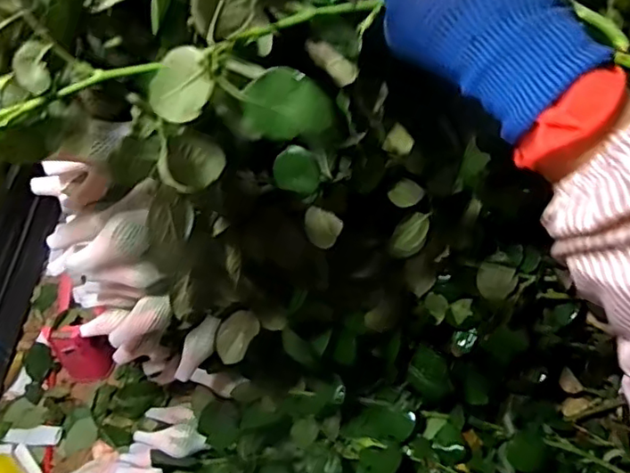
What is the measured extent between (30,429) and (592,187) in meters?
0.745

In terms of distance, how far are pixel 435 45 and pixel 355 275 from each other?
29.6 centimetres

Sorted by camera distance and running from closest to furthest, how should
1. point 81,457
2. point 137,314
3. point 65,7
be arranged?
point 65,7 < point 137,314 < point 81,457

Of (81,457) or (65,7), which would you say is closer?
(65,7)

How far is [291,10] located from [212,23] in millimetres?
60

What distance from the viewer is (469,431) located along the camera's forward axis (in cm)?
64.7

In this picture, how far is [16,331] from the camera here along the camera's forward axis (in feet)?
2.729

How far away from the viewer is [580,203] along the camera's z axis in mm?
299

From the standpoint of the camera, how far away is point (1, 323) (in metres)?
0.800

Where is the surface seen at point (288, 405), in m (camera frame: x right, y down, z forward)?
(-0.030, 0.194, 0.673)

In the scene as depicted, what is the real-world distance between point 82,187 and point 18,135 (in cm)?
18.6

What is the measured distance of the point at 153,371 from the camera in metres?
0.791

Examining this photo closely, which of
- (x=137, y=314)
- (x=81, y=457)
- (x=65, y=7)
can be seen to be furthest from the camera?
(x=81, y=457)

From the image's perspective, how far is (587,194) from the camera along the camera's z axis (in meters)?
0.294

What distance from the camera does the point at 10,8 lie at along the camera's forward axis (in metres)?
0.304

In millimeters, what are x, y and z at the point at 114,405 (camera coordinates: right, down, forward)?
(-257, 218, 761)

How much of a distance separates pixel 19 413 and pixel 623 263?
763 millimetres

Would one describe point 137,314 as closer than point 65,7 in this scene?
No

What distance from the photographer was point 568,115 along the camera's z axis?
288 mm

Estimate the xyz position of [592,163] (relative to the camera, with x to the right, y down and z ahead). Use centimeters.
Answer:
(14.2, -3.7, 29.3)

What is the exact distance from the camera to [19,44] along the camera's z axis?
0.312 m

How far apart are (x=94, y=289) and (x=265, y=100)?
418 mm
